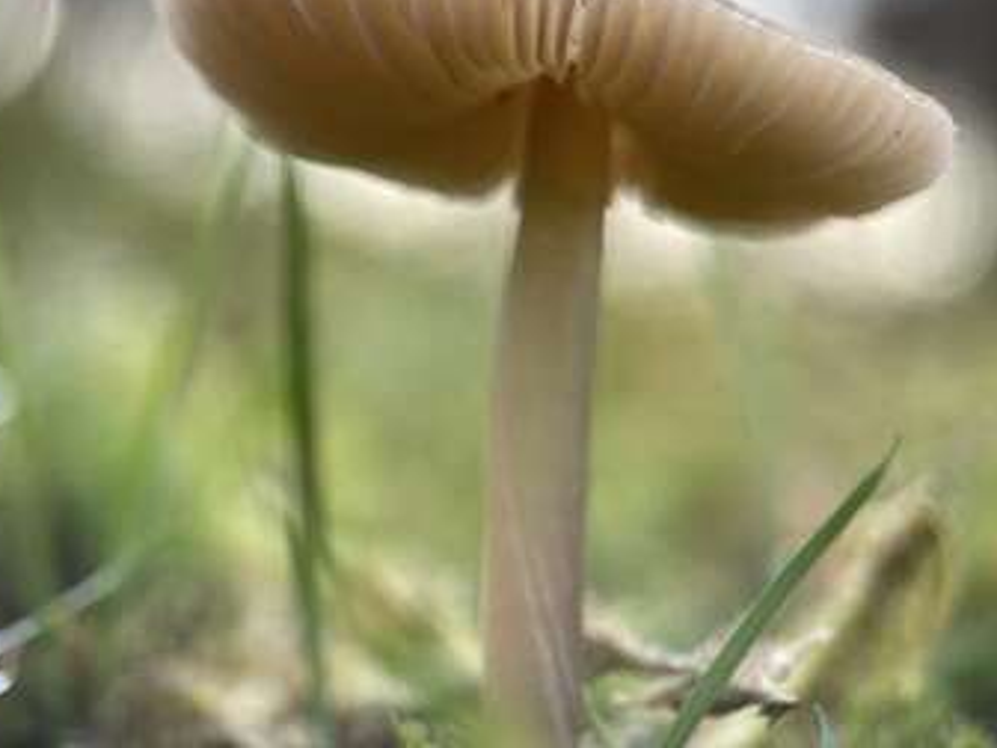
### Need to know if the grass blade at (179, 351) is further from the camera than the mushroom cap at (505, 28). Answer yes or no.
Yes

### From the camera, how far is the spot at pixel (873, 562)? Use centimeters. Reply in plain English.
The estimated depth of the spot at pixel (873, 562) from the camera is 9.1 centimetres.

### What's the camera depth reading for the spot at pixel (517, 458)? Use centimeters. Reply in plain English.
The depth of the spot at pixel (517, 458) is 8.4 centimetres.

### So how far away from us is the spot at pixel (577, 126) in this picture? Use centimeters. Reply in plain English.
The range from the camera to the spot at pixel (577, 126) is 8.6 centimetres.

### How far from the grass blade at (179, 351) is the mushroom cap at (505, 28)? Use centimeters. Reply in plain English.
The segment joining the mushroom cap at (505, 28) and the grass blade at (179, 351) has a length of 3.1 centimetres.

### I'd like the distance from the camera to the spot at pixel (517, 559). Use centimeters. Reply in plain English.
From the viewpoint of this photo, the spot at pixel (517, 559) is 8.2 centimetres away.

